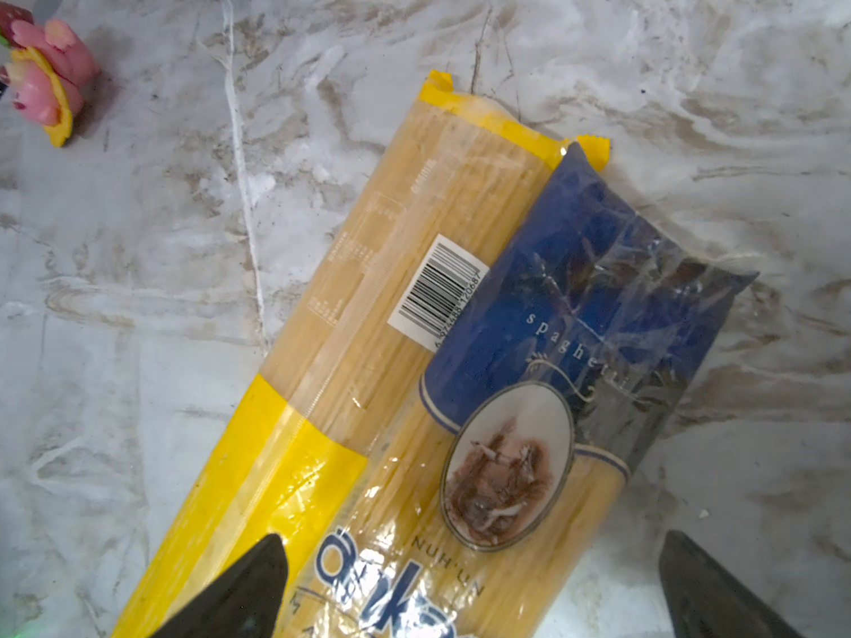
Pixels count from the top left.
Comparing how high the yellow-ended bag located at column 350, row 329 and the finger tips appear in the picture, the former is higher.
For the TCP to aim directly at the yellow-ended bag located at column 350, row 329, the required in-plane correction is 1.8 inches left and 0.9 inches up.
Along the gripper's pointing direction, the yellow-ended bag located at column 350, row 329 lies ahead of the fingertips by 2.9 inches.
